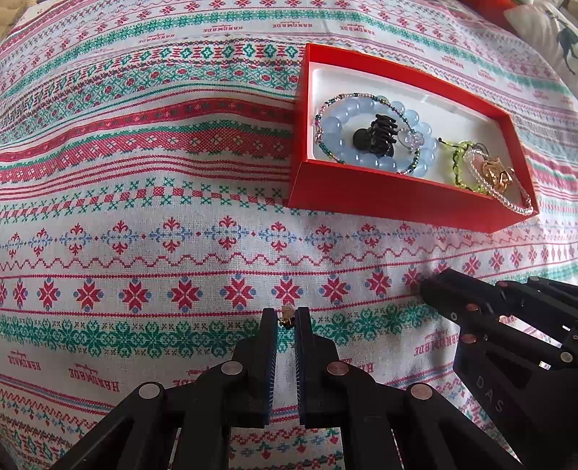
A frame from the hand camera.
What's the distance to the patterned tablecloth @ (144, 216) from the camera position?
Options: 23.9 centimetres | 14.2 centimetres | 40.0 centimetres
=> 14.2 centimetres
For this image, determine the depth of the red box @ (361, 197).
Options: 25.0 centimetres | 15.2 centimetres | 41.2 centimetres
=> 15.2 centimetres
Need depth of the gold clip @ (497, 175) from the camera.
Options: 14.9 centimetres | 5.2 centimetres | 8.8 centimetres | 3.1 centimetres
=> 14.9 centimetres
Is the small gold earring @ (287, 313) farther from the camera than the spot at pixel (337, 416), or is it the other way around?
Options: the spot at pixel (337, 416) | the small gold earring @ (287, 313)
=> the small gold earring @ (287, 313)
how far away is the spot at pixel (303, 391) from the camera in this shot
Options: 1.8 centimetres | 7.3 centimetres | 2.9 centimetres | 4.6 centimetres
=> 7.3 centimetres
